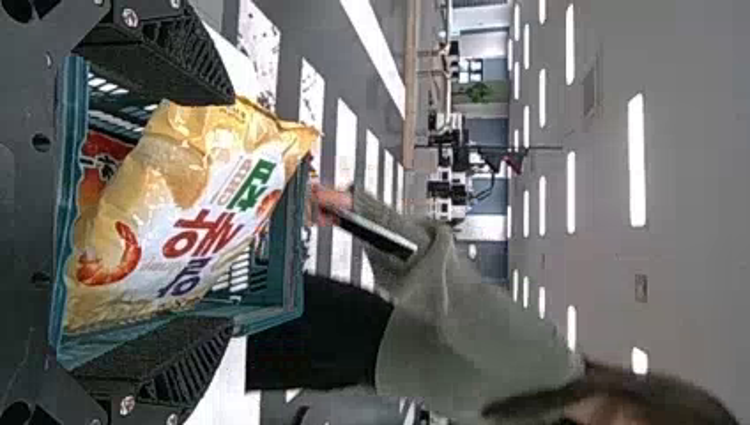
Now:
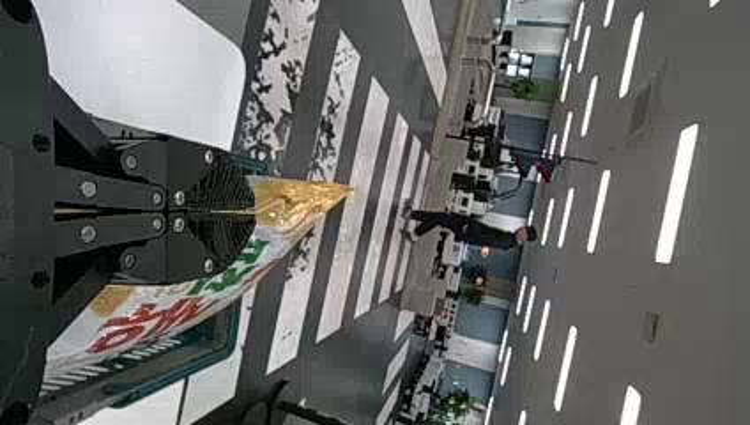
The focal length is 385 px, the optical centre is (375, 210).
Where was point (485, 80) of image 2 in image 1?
[441, 90]
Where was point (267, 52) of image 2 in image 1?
hidden
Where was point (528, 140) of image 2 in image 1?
[492, 140]
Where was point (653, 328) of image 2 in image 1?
[643, 288]
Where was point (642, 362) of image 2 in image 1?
[641, 323]
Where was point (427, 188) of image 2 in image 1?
[406, 200]
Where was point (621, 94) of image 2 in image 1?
[569, 81]
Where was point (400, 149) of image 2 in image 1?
[375, 165]
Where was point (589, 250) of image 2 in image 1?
[570, 231]
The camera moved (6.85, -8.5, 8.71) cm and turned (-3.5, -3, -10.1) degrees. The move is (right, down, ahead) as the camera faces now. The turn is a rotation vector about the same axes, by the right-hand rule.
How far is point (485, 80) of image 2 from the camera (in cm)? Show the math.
Same point in image 1: (441, 90)
Lens distortion: small
Corrected for the turn = (441, 90) rotated by (3.5, 3, 10.1) degrees = (486, 78)
Disparity in y = 78 - 80 = -2 px, too small to triangulate
Depth by eye ≈ 967.6 cm
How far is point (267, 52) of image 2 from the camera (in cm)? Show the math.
Same point in image 1: hidden, so can't triangulate
Depth by eye ≈ 180.0 cm
